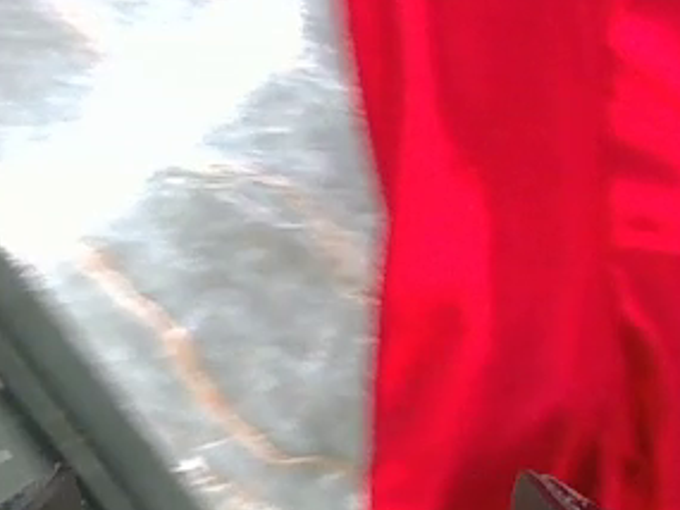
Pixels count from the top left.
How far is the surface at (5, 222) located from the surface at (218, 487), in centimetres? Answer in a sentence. I'd say 8 centimeters.
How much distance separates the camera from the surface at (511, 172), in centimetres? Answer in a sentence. The surface at (511, 172) sits about 20 centimeters away.
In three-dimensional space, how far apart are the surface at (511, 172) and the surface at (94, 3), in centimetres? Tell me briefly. roughly 10 centimeters
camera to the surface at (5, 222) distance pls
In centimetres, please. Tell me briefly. 21 centimeters, roughly.
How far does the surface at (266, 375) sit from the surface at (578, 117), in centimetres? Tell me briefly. Approximately 9 centimeters.
